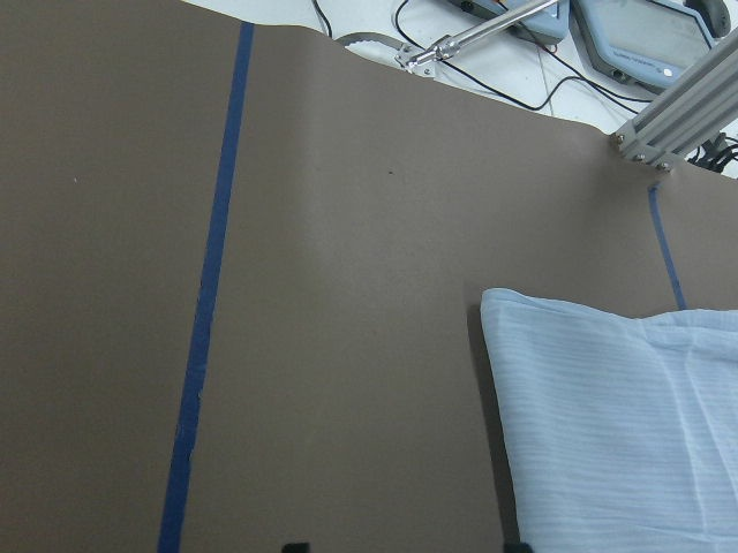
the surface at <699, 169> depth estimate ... 581 mm.
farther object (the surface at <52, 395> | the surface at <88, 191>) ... The surface at <88, 191>.
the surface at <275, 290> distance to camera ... 331 mm.
